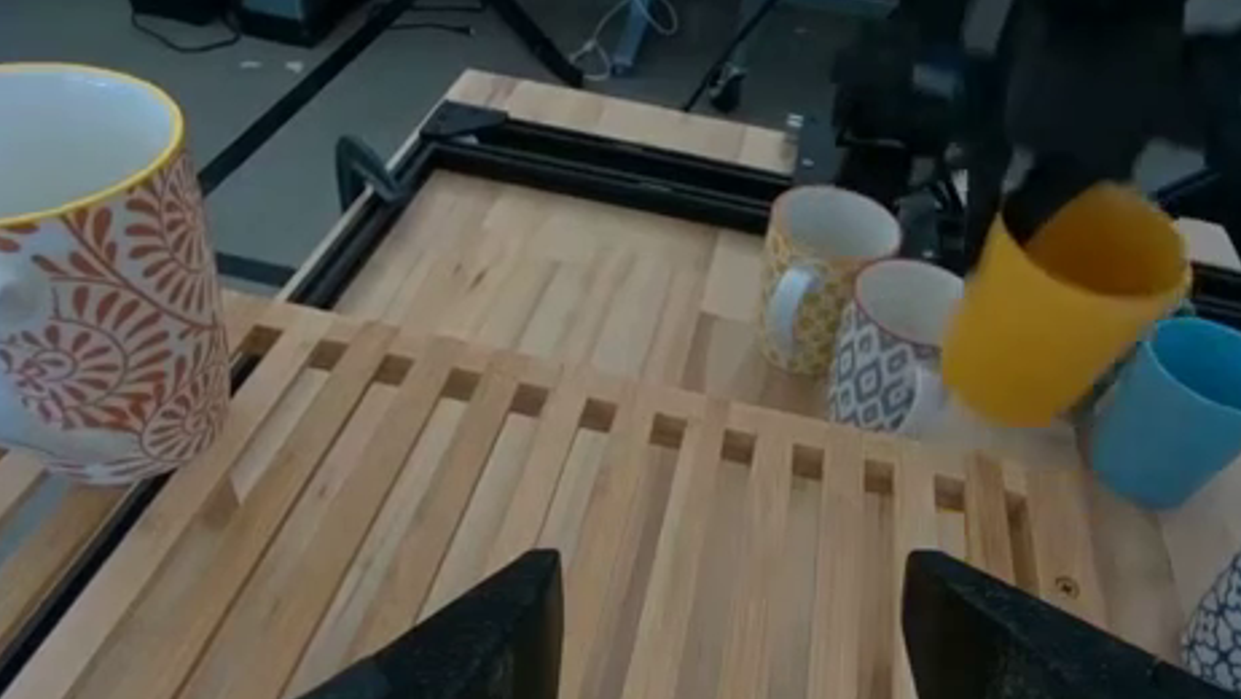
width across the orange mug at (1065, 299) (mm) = 84
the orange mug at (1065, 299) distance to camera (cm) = 37
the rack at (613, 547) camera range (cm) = 29
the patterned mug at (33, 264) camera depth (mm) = 209
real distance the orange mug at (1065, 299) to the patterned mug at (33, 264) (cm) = 36
